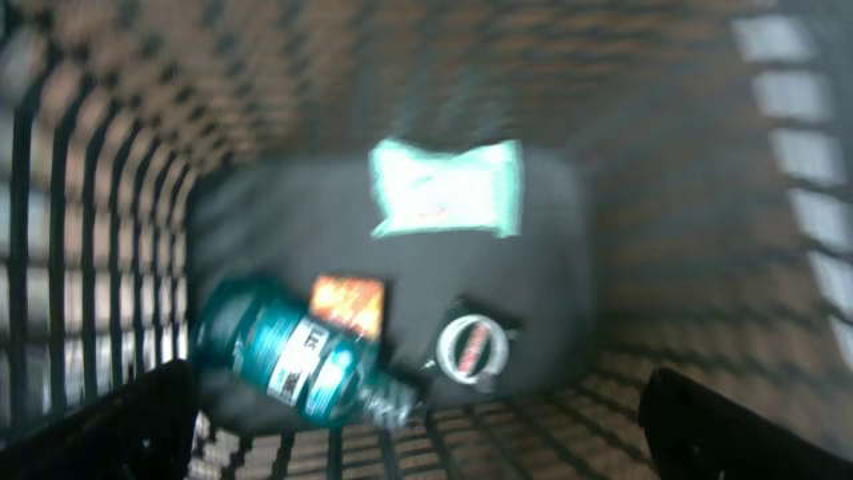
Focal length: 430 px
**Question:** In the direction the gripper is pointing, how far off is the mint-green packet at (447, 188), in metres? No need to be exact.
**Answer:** 0.30

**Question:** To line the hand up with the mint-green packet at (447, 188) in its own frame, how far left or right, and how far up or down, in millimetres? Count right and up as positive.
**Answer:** +15, -56

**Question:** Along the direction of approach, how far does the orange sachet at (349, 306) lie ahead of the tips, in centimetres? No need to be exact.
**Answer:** 22

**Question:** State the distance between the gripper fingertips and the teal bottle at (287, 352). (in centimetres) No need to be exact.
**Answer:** 25

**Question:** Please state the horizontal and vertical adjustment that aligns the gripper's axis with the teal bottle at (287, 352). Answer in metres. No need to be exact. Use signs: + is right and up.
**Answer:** -0.10, -0.14

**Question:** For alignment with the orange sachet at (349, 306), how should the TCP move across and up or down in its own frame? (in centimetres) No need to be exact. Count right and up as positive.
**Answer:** -6, -13

